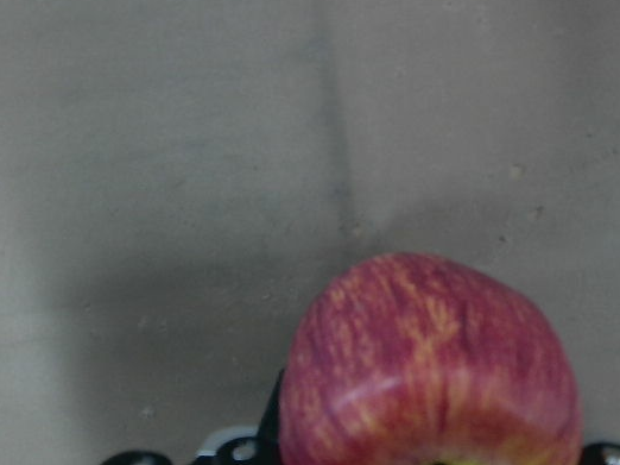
closest between pixel (468,393) and pixel (293,307) ... pixel (468,393)
larger camera distance pixel (541,274) or pixel (1,376) ... pixel (1,376)
pixel (601,437) z distance from camera ... 0.169 m
pixel (166,354) camera range ... 0.175 m
depth at pixel (582,207) ... 0.154 m
point-to-point distance pixel (601,437)–pixel (582,207) ... 0.074 m
direct distance pixel (293,307)–pixel (166,354) ... 0.043 m
